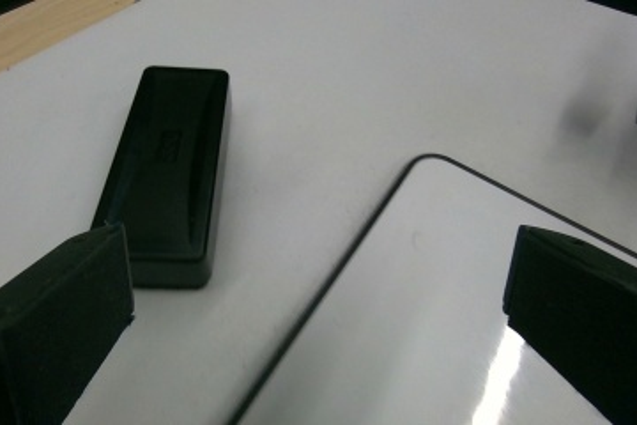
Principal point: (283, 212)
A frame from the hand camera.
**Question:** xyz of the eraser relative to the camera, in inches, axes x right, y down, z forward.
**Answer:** (-2.1, -0.8, 6.9)

